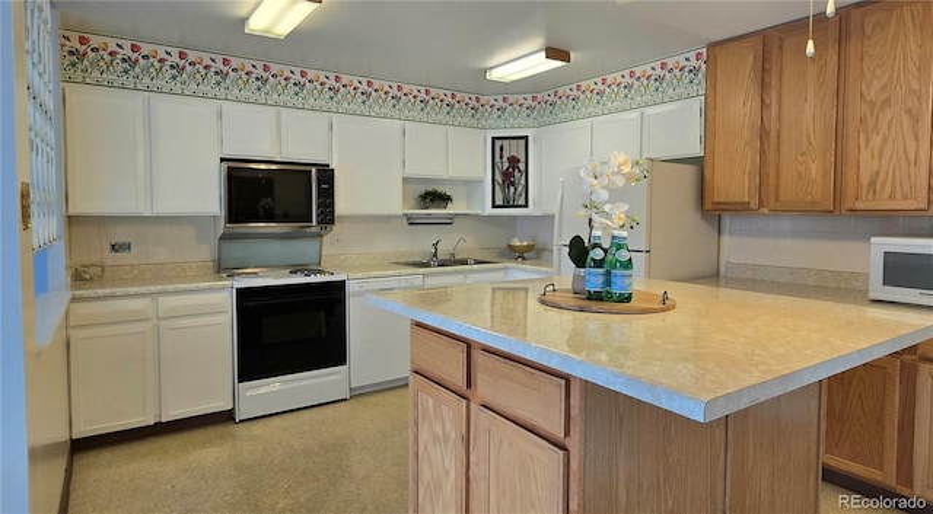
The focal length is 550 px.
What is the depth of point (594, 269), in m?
1.978
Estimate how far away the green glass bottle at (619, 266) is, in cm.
192.4
